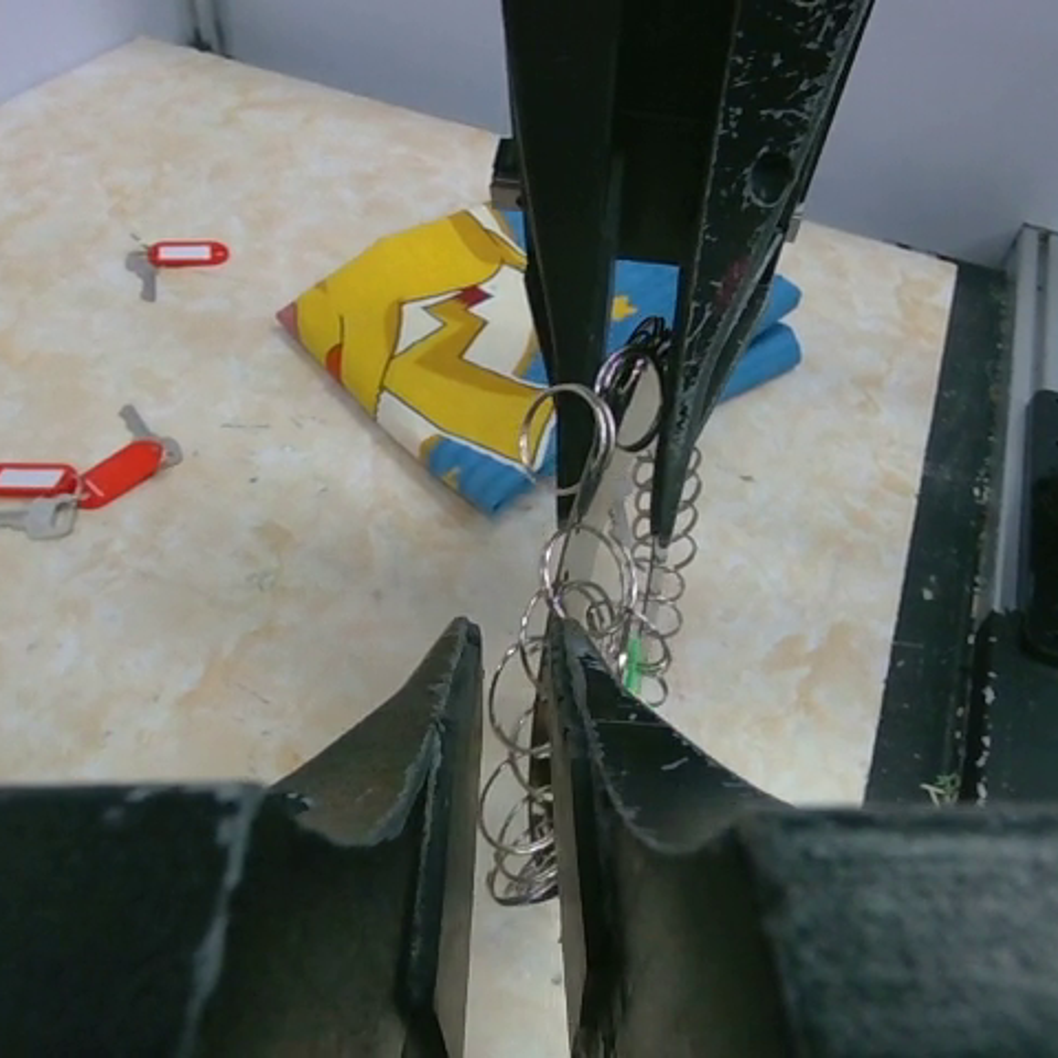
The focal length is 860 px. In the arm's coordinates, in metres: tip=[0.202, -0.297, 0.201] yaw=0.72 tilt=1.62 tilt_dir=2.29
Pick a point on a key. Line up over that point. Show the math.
Key: at (47, 519)
Spot straight below the gripper: (497, 971)
Error right in the picture ≈ -0.210 m
Error up in the picture ≈ 0.181 m
Picture right, in the arm's axes = (cos(yaw), sin(yaw)) = (cos(0.72), sin(0.72)) = (0.752, 0.659)
Picture up, in the arm's axes = (-sin(yaw), cos(yaw)) = (-0.659, 0.752)
Move = error right × picture right + error up × picture up = -0.210 × (0.752, 0.659) + 0.181 × (-0.659, 0.752) = (-0.277, -0.002) m
New position = tip + move = (0.202, -0.297) + (-0.277, -0.002) = (-0.075, -0.299) m
Distance to move = √((-0.277)² + (-0.002)²) = 0.277 m
Lined up already (within 0.02 m)? 0.277 ≥ 0.02, so no
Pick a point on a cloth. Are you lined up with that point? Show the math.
Cloth: at (419, 325)
Spot straight below the gripper: (497, 971)
Error right in the picture ≈ -0.049 m
Error up in the picture ≈ 0.313 m
Picture right, in the arm's axes = (cos(yaw), sin(yaw)) = (cos(0.72), sin(0.72)) = (0.752, 0.659)
Picture up, in the arm's axes = (-sin(yaw), cos(yaw)) = (-0.659, 0.752)
Move = error right × picture right + error up × picture up = -0.049 × (0.752, 0.659) + 0.313 × (-0.659, 0.752) = (-0.243, 0.203) m
New position = tip + move = (0.202, -0.297) + (-0.243, 0.203) = (-0.041, -0.094) m
Distance to move = √((-0.243)² + 0.203²) = 0.317 m
Lined up (within 0.02 m)? 0.317 ≥ 0.02, so no
